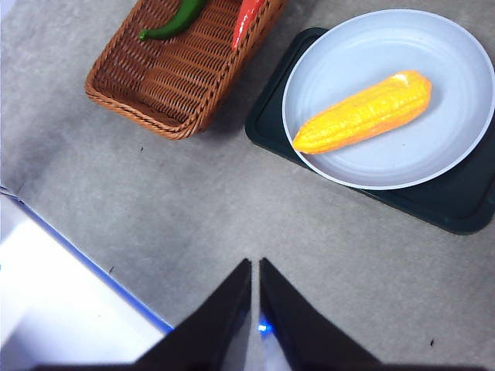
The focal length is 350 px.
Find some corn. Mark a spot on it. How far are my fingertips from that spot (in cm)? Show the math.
Where the fingertips would meet: pixel (256, 268), depth ≈ 12.3 cm
Corn: pixel (390, 103), depth ≈ 32.2 cm
Forward = object depth − fingertip depth = 32.2 − 12.3 = 19.9 cm
Right of the fingertips ≈ 12.5 cm
Down from the fingertips ≈ -10.4 cm
Distance = √(forward² + right² + down²) = √(19.9² + 12.5² + (-10.4)²) = 25.7 cm
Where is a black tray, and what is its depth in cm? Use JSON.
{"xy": [456, 201], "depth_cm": 31.8}
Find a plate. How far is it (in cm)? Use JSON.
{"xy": [382, 42], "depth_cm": 38.7}
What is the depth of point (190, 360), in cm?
6.6
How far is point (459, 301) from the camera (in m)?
0.296
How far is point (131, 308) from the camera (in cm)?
39.7
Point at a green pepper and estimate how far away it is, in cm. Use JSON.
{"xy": [174, 25], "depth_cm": 46.6}
